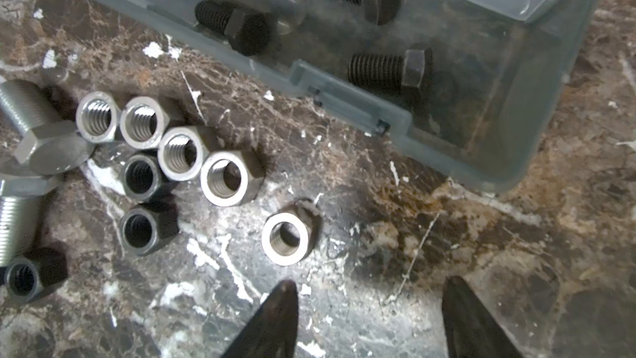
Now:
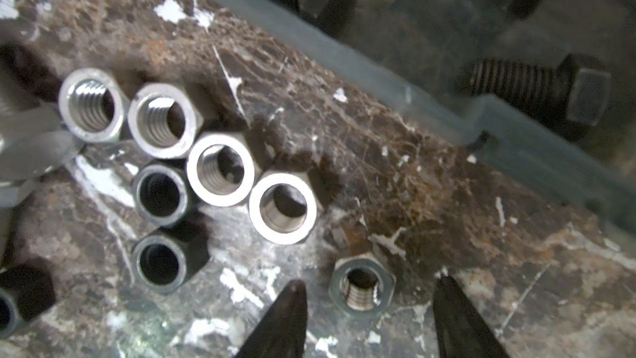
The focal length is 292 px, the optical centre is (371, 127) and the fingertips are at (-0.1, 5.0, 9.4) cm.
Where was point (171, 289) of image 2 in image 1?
[146, 251]
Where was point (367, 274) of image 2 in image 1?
[292, 229]
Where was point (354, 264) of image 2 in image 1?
[278, 219]
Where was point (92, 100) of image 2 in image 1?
[99, 115]
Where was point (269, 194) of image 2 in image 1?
[216, 171]
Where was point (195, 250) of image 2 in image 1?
[167, 223]
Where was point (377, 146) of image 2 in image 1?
[297, 131]
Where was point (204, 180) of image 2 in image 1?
[168, 161]
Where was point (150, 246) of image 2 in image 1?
[132, 217]
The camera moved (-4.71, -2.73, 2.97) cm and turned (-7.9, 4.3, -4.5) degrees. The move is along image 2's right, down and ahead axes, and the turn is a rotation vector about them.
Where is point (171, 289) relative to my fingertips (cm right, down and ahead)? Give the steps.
Same point in image 1: (146, 251)
Lens distortion: small
Without the rotation = (146, 251) rotated by (7.9, -4.3, 4.5) degrees = (112, 193)
Shift in y = 193 - 289 = -96 px
Pixels from centre = 193 - 127 = 66 px
Depth = (focal length * move down - pixels from centre * move ahead) / shift = (292 * (-2.73) - 66 * 2.97) / (-96) = (-797.16 - 196.02) / (-96) = -993.18 / (-96) = 10.3 cm
Right of the camera ~ -7.1 cm
Down from the camera ~ 5.3 cm
Offset = (right, down, depth) - fingertips = (-7.1, 5.3, 10.3) - (-0.1, 5.0, 9.4) = (-7.0, 0.3, 0.9) cm
Between the fingers? no
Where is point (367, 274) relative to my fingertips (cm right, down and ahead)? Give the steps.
Same point in image 1: (292, 229)
Lens distortion: small
Without the rotation = (292, 229) rotated by (7.9, -4.3, 4.5) degrees = (265, 180)
Shift in x = 265 - 367 = -102 px
Pixels from centre = 265 - 371 = -106 px
Depth = (focal length * move right - pixels from centre * move ahead) / shift = (292 * (-4.71) - (-106) * 2.97) / (-102) = (-1375.32 - (-314.82)) / (-102) = -1060.5 / (-102) = 10.4 cm
Right of the camera ~ -0.1 cm
Down from the camera ~ 4.9 cm
Offset = (right, down, depth) - fingertips = (-0.1, 4.9, 10.4) - (-0.1, 5.0, 9.4) = (0.0, -0.1, 1.0) cm
Between the fingers? maybe
